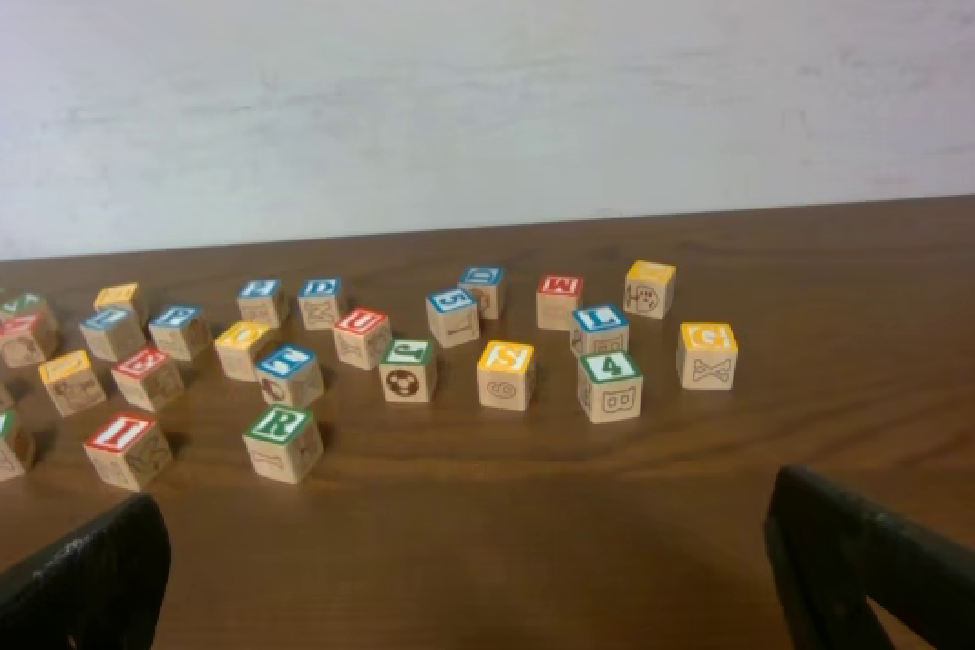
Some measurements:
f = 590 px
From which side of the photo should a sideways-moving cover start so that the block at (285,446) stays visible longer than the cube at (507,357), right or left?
right
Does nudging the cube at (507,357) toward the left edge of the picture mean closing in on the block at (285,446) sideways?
yes
